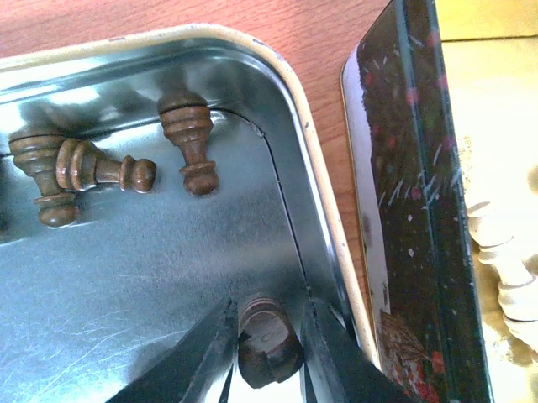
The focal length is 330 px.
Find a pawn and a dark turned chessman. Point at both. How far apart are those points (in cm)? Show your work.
Pawn: at (82, 165), depth ≈ 9.7 cm
Dark turned chessman: at (34, 146), depth ≈ 9.4 cm
Offset across the image ≈ 1.3 cm
Depth offset = 9.7 − 9.4 = 0.3 cm
Total distance = √(offset across the image² + depth offset²) = √(1.3² + 0.3²) = 1.3 cm
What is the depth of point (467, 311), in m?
0.074
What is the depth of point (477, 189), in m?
0.130
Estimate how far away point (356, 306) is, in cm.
6.9
